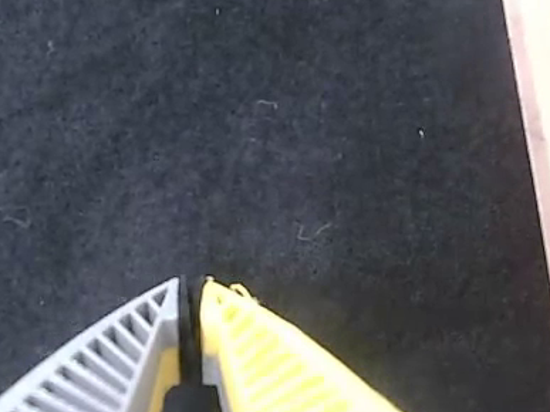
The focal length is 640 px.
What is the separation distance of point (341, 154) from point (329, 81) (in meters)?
0.017

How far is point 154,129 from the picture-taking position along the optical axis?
0.484ft

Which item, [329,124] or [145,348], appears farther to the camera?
[329,124]

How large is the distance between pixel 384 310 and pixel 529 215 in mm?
37

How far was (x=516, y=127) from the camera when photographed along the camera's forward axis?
0.148 metres

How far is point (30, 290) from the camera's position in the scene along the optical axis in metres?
0.142

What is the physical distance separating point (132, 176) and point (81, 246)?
0.020 m

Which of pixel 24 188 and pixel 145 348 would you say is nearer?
pixel 145 348

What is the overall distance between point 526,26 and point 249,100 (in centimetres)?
6.2

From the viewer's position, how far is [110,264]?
0.470 feet

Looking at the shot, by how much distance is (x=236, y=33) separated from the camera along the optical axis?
15.1 cm

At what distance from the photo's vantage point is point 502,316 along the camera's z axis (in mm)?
142

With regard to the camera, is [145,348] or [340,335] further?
[340,335]

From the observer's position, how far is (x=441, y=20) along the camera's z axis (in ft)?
0.497

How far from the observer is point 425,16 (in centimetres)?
15.1

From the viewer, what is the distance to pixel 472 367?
0.141m

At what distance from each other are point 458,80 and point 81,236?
9.2 cm

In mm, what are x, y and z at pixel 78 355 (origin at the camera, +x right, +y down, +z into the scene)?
(-31, 24, 102)

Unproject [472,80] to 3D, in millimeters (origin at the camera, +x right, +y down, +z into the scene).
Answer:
(44, -28, 149)

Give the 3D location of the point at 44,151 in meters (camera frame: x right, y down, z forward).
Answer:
(-0.054, -0.013, 0.147)

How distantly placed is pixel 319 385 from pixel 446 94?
80 millimetres
